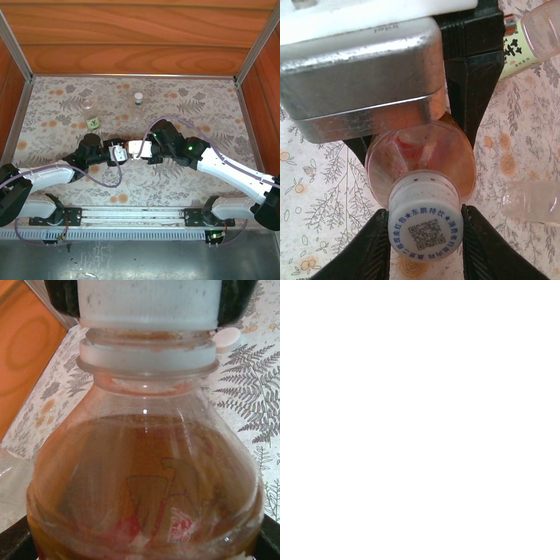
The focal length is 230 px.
jaw tip to the white cap at (x=424, y=233) distance - 1.3 centimeters
